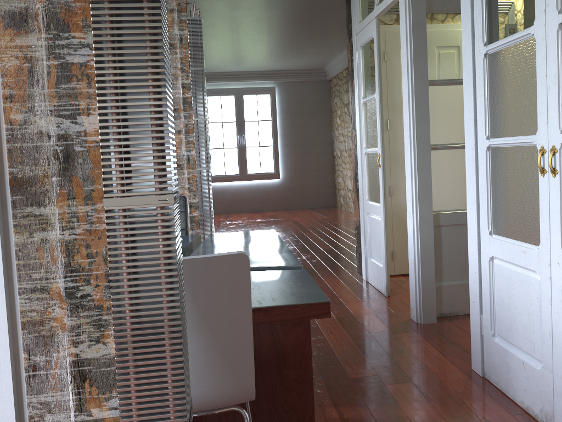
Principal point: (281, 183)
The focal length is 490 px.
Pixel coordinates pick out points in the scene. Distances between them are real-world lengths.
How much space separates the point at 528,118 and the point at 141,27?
5.64 feet

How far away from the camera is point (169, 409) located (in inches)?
32.6

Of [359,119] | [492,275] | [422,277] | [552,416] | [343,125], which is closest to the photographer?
[552,416]

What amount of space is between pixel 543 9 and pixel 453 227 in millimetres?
1788

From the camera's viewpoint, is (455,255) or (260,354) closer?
(260,354)

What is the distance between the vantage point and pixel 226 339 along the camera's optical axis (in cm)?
127

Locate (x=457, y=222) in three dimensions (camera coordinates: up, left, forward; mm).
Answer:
(-262, -1209, 3320)

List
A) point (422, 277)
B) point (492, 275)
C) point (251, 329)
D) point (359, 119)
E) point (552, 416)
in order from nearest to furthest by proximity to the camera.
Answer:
point (251, 329)
point (552, 416)
point (492, 275)
point (422, 277)
point (359, 119)

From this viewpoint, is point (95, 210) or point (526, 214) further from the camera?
point (526, 214)

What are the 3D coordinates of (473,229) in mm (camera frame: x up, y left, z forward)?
(-231, -962, 2431)

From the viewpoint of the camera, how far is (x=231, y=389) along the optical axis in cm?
131

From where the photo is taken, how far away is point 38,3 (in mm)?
794

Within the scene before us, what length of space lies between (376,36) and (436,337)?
87.4 inches

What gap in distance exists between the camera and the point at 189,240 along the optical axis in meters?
3.05

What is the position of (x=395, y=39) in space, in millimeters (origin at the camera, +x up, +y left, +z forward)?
(1303, -1033, 4386)

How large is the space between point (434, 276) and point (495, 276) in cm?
94

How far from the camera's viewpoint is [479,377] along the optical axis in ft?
7.97

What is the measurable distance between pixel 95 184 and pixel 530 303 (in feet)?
6.23

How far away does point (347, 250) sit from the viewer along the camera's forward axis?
5.82 meters

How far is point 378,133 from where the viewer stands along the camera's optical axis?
382cm

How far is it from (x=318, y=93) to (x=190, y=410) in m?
10.1

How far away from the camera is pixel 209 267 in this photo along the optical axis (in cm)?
120
